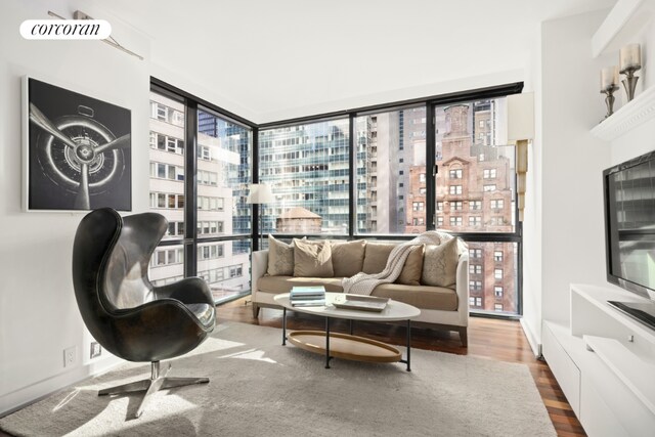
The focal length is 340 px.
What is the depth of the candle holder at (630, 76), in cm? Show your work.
Endpoints: (630, 43), (630, 101)
Physical span ~ 34.9 cm
Apparent span = 101 - 43 = 58 px
Distance = focal length * physical span / apparent span = 340 * 34.9 / 58 = 204.6 cm
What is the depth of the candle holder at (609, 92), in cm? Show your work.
Endpoints: (609, 66), (609, 116)
Physical span ~ 33.2 cm
Apparent span = 116 - 66 = 50 px
Distance = focal length * physical span / apparent span = 340 * 33.2 / 50 = 225.8 cm
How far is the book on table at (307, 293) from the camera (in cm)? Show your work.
Endpoints: (289, 293), (325, 292)
Physical span ~ 28.8 cm
Apparent span = sqrt((325 - 289)**2 + (293 - 292)**2) = 36 px
Distance = focal length * physical span / apparent span = 340 * 28.8 / 36 = 272.0 cm
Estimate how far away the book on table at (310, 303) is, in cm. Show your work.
Endpoints: (290, 303), (326, 302)
Physical span ~ 27.8 cm
Apparent span = sqrt((326 - 290)**2 + (303 - 302)**2) = 36 px
Distance = focal length * physical span / apparent span = 340 * 27.8 / 36 = 262.6 cm
